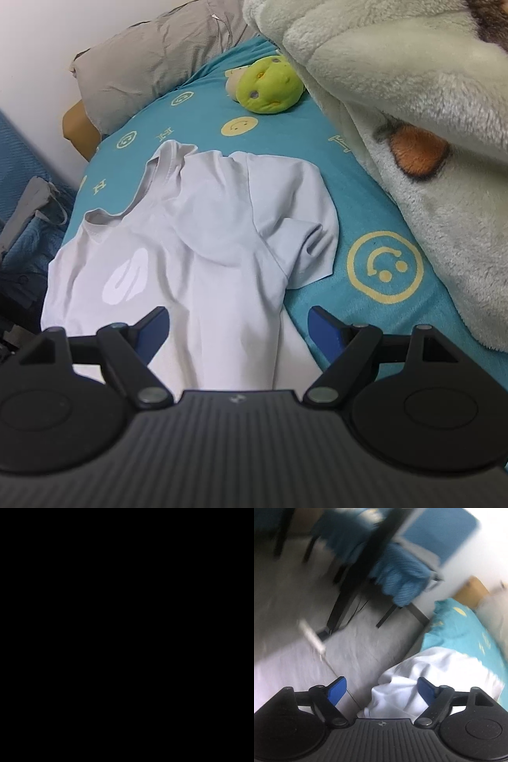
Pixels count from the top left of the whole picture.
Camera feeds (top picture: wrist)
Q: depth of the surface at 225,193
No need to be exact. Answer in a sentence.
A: The depth of the surface at 225,193 is 34 centimetres.
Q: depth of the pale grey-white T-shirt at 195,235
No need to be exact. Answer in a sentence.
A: The depth of the pale grey-white T-shirt at 195,235 is 32 centimetres.
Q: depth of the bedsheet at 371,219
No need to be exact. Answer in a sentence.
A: The depth of the bedsheet at 371,219 is 28 centimetres.
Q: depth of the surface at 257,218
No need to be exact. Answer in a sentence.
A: The depth of the surface at 257,218 is 29 centimetres.
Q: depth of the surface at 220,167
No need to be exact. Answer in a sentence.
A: The depth of the surface at 220,167 is 36 centimetres.
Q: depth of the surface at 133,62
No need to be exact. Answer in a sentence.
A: The depth of the surface at 133,62 is 73 centimetres.
